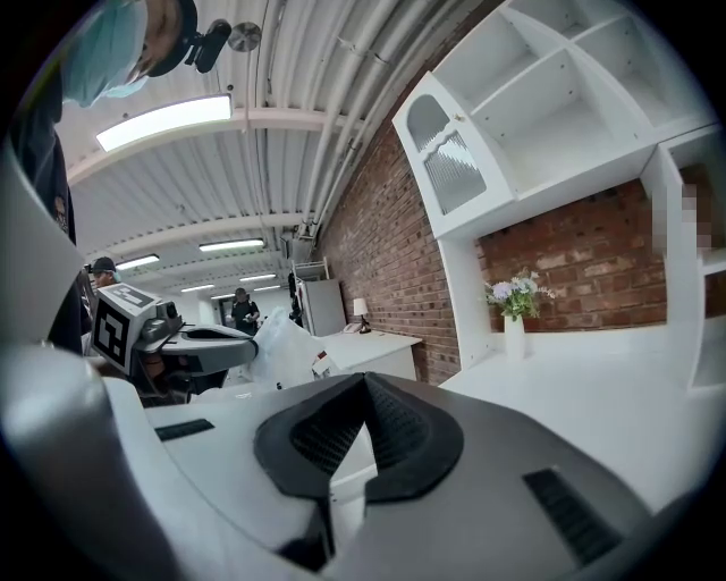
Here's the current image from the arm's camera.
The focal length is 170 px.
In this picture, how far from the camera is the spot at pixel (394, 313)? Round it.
1.5 m
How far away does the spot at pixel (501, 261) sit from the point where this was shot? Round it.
0.6 m
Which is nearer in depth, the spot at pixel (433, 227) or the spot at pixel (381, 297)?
the spot at pixel (433, 227)
